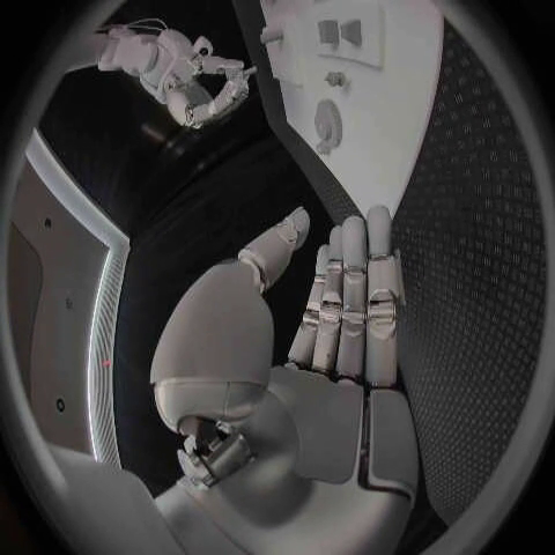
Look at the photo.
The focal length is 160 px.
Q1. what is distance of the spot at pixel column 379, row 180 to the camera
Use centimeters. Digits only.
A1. 15.2

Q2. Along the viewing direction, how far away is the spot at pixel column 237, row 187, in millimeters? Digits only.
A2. 1147

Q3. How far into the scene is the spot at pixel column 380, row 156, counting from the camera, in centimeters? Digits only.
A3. 13.3

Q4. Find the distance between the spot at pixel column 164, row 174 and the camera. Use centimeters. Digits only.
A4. 106.0

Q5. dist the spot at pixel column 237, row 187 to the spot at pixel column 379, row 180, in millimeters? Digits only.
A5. 1189

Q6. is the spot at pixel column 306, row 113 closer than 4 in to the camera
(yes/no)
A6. No.

